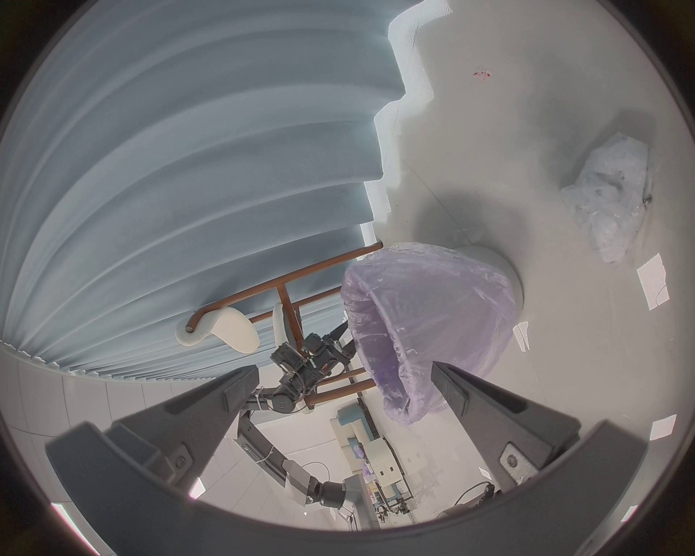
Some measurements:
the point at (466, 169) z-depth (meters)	0.26
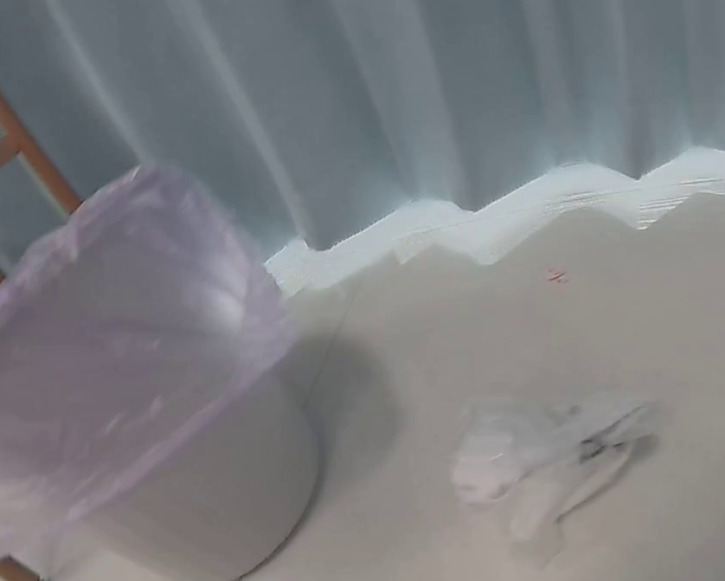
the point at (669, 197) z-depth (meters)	0.44
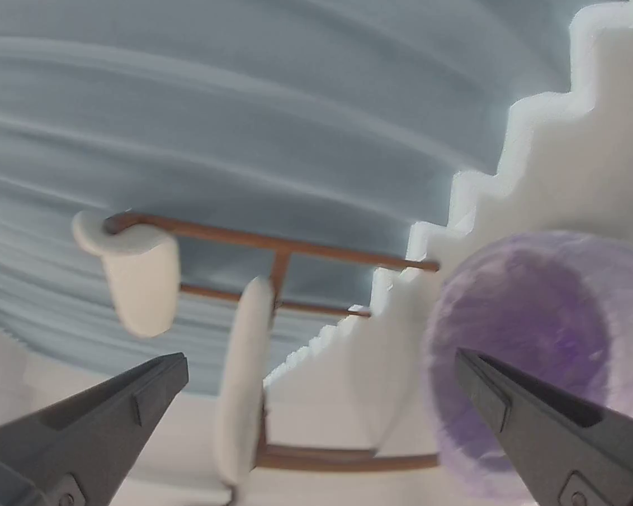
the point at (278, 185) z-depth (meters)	0.55
